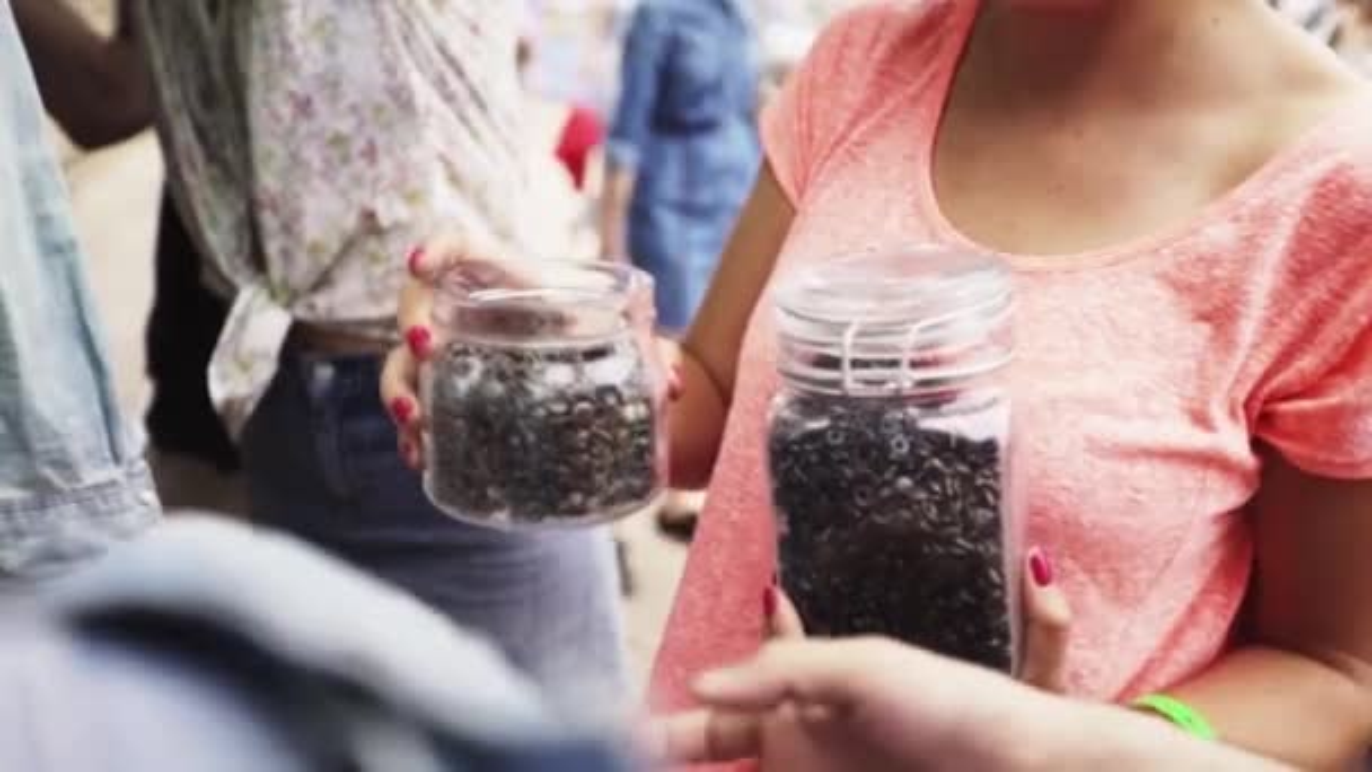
[request] depth of the green wristband
Use centimeters.
[reply] It's about 115.7 centimeters away.
[request] How far away does the glass jar @ (901, 452) sit from the point where this was shot (centimeters)?
[reply] Approximately 112.0 centimeters.
[request] What is the distance between the green wristband @ (1179, 716) and the glass jar @ (901, 452), measured point to point (centimeters)?
[reply] Close to 17.1 centimeters.
